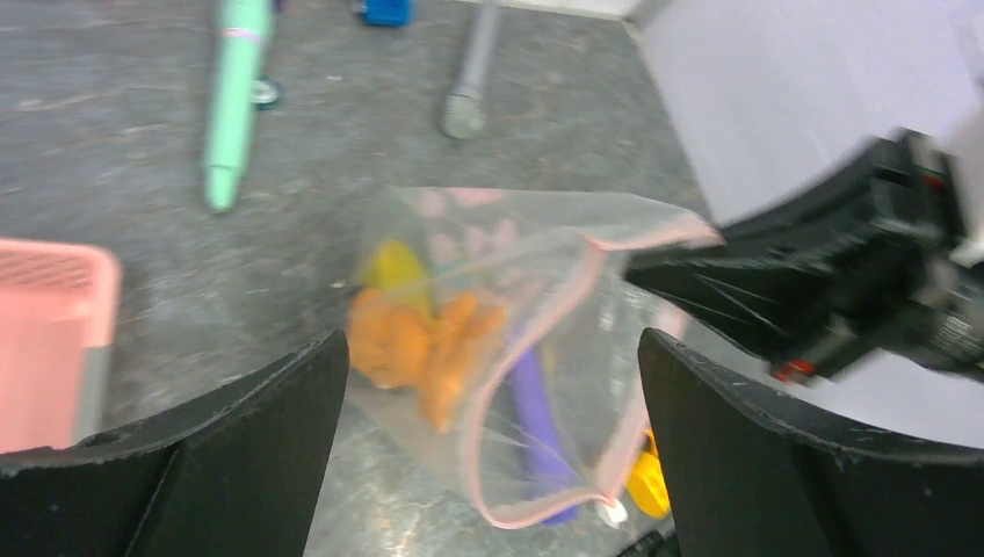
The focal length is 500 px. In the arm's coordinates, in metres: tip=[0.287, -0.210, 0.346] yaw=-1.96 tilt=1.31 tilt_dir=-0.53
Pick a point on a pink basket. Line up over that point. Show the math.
Pink basket: pixel (59, 277)
Where the gripper would land: (311, 436)
Offset right in the picture: about -0.185 m
Offset up in the picture: about 0.093 m
Picture right, in the arm's axes = (cos(yaw), sin(yaw)) = (cos(-1.96), sin(-1.96)) = (-0.379, -0.925)
Picture up, in the arm's axes = (-sin(yaw), cos(yaw)) = (0.925, -0.379)
Move = offset right * picture right + offset up * picture up = -0.185 * (-0.379, -0.925) + 0.093 * (0.925, -0.379) = (0.156, 0.136) m
Goal = tip + move = (0.287, -0.210) + (0.156, 0.136) = (0.443, -0.074) m
Length of the move = sqrt(0.156^2 + 0.136^2) = 0.207 m
Lined up to begin with (within 0.02 m)? 0.207 >= 0.02, so no
